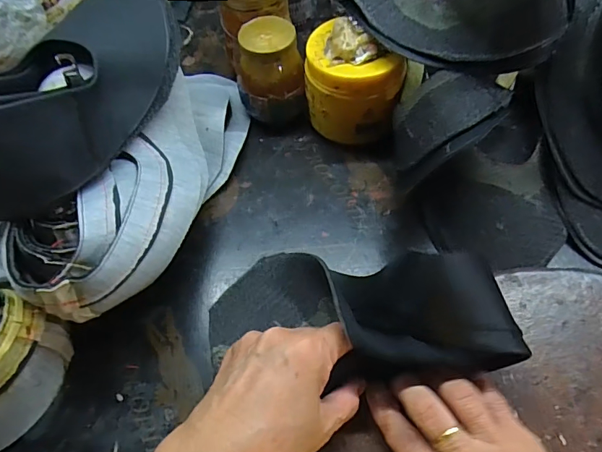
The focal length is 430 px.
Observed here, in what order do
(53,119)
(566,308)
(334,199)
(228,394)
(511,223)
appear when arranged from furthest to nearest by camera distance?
(334,199), (511,223), (566,308), (53,119), (228,394)

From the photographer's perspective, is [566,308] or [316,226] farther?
[316,226]

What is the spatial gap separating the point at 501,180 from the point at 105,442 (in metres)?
0.38

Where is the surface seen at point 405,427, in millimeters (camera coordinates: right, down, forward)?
(67, 129, 271)

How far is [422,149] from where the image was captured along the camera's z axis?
1.037 ft

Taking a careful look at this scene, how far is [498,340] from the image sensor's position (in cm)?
26.7

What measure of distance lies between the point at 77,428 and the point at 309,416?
198 millimetres

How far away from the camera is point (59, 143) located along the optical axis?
28.9 centimetres

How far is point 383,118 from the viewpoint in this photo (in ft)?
1.37

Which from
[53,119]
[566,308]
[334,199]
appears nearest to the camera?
[53,119]

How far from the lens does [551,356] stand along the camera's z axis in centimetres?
31.7

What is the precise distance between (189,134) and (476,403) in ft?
1.05

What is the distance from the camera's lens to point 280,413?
0.745 feet

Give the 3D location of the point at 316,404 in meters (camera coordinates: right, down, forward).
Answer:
(0.009, 0.102, 0.242)

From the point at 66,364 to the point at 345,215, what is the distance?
269mm

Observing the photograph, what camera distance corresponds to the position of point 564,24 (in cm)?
29.4

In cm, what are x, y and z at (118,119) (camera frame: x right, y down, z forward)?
(-14.1, -8.1, 33.6)

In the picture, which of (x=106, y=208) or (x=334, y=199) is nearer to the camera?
(x=106, y=208)

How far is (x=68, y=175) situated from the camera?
0.965 ft

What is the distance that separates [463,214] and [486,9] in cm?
15.9

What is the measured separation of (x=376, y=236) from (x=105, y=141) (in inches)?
9.38

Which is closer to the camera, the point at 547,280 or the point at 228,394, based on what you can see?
the point at 228,394

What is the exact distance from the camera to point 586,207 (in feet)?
1.24
